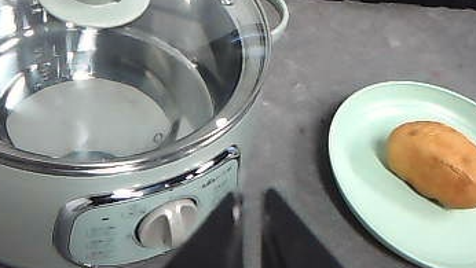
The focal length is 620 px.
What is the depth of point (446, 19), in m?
0.75
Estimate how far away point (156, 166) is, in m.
0.36
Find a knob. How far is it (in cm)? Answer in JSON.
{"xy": [169, 223], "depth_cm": 37.1}
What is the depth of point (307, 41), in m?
0.68
